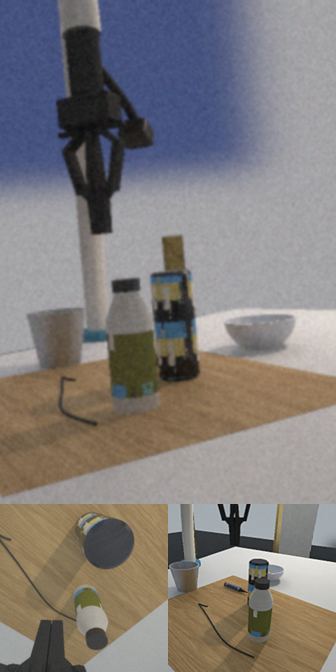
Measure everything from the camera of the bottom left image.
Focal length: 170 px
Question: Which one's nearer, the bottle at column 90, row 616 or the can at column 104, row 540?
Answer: I'd say the can.

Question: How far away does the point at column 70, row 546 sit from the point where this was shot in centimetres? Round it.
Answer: 31 centimetres.

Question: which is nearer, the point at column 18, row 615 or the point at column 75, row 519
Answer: Going with the point at column 75, row 519.

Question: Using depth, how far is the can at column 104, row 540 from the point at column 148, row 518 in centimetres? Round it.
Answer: It's about 17 centimetres.

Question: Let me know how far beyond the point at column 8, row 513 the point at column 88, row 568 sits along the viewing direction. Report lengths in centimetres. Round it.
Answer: My estimate is 6 centimetres.

